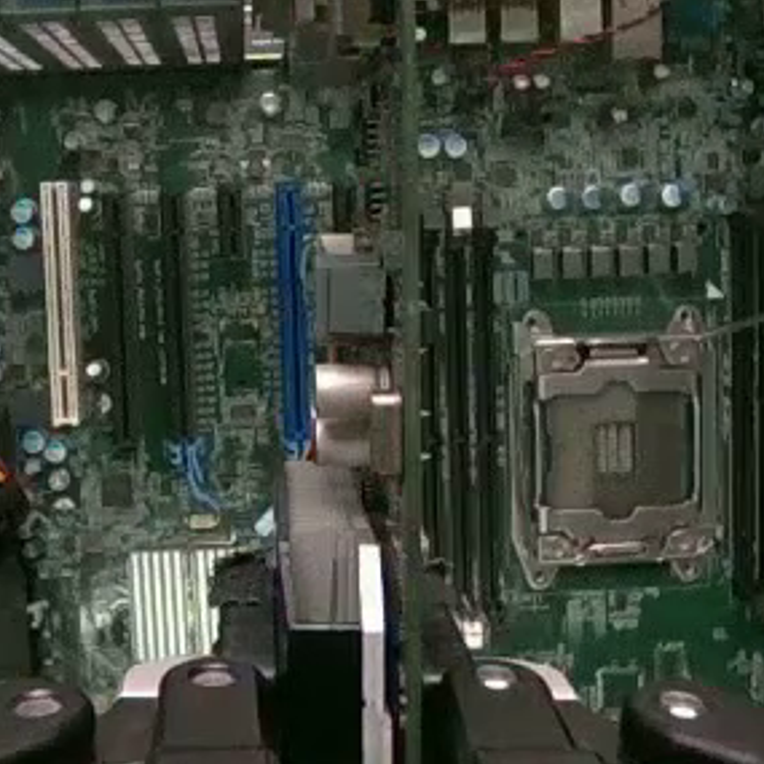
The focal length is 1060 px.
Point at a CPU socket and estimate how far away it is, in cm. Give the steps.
Location: (615, 438)
Endpoints: (610, 336), (618, 561)
Apparent size = √((618 - 610)² + (561 - 336)²) = 225 px
True size ≈ 8.3 cm
Distance = focal length × true size / apparent size = 1060 × 8.3 / 225 = 39.1 cm
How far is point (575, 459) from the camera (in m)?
0.38
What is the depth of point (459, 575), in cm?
38.3
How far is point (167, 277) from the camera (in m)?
0.38
